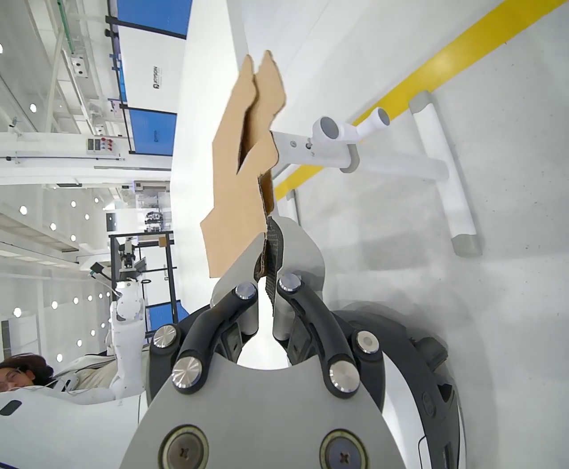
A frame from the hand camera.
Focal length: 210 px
Along the depth axis, point (316, 60) lies beyond point (206, 38) by 79.6 centimetres.
In camera coordinates, point (252, 22) has a depth of 160.1 centimetres.
Between point (357, 21) and point (194, 37), the nearer to the camera turns out to be point (194, 37).
The distance from the camera to point (208, 16) is 25.1 centimetres.
Point (210, 61) appears at a camera distance of 26.5 centimetres.
